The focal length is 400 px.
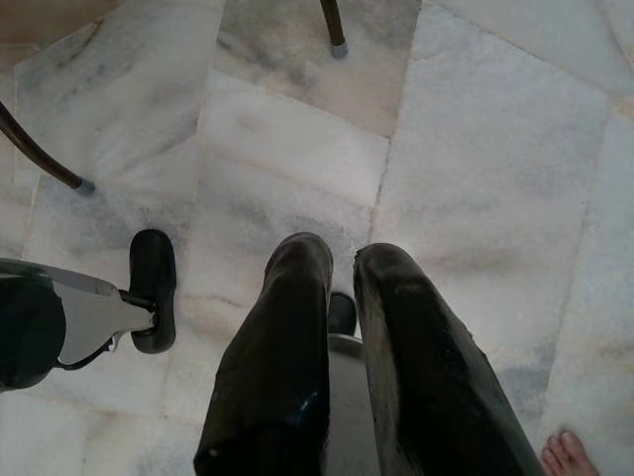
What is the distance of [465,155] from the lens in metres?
0.633

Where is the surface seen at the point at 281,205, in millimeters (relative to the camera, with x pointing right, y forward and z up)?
(-54, 641, 44)

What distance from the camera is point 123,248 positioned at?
65.0 cm

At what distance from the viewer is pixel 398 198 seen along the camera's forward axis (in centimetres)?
63.7

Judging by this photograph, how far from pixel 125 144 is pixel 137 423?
458 millimetres

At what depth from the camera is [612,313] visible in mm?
632

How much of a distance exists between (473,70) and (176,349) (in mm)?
654

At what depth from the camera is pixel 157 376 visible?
648mm

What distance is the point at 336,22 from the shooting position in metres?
0.601

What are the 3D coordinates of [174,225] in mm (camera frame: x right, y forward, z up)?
(-228, 647, 13)

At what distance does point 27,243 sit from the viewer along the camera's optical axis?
0.655 meters

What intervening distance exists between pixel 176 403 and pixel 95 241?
0.970 ft

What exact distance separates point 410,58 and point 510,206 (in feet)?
0.939

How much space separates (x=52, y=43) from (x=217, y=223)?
0.406 m

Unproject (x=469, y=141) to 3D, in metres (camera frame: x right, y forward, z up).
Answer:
(0.245, 0.632, 0.147)

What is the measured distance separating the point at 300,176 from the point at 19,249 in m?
0.480

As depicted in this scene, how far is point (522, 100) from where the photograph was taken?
629 mm

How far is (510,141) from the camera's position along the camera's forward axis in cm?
63.1
